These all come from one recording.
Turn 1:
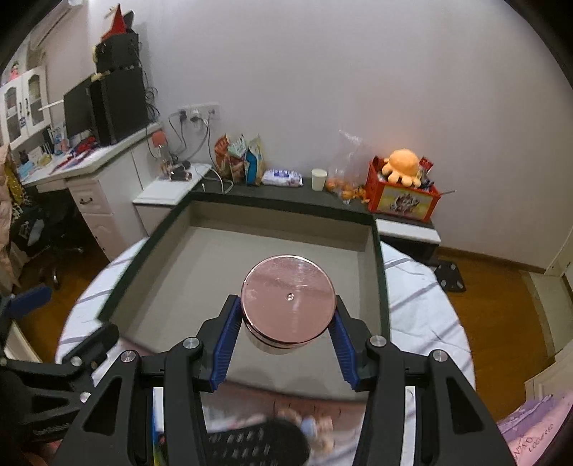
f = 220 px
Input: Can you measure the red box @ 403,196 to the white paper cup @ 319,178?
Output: About 39.5 centimetres apart.
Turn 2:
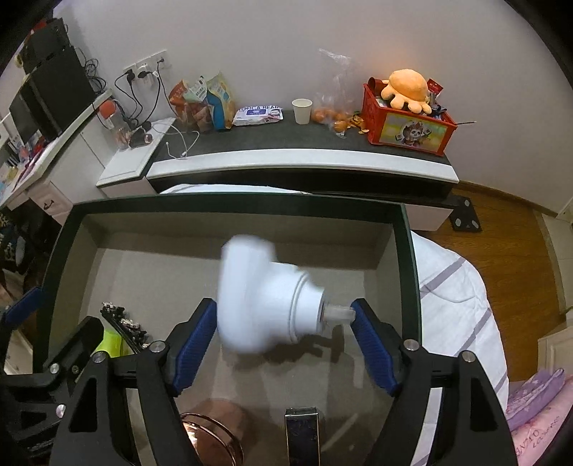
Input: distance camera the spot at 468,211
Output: Approximately 97.6 centimetres.
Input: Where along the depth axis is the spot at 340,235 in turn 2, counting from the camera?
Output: Roughly 14.3 centimetres from the viewpoint.
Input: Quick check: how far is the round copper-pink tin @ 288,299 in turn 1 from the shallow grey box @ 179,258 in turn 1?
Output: Roughly 24.5 centimetres.
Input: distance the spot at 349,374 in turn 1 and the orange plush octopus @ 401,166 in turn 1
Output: Roughly 95.9 centimetres.
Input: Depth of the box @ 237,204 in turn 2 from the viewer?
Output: 13.2 centimetres.
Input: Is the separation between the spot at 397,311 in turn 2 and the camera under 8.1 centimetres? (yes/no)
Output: No.
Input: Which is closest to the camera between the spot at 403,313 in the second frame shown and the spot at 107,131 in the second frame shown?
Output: The spot at 403,313 in the second frame shown, it seems.
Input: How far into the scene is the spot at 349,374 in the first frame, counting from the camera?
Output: That's 6.8 centimetres.
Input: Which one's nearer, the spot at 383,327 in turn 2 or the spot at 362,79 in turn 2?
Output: The spot at 383,327 in turn 2.
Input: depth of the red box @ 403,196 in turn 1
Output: Depth: 84.2 centimetres.
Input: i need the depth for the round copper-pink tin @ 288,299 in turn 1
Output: Roughly 9.6 centimetres from the viewpoint.
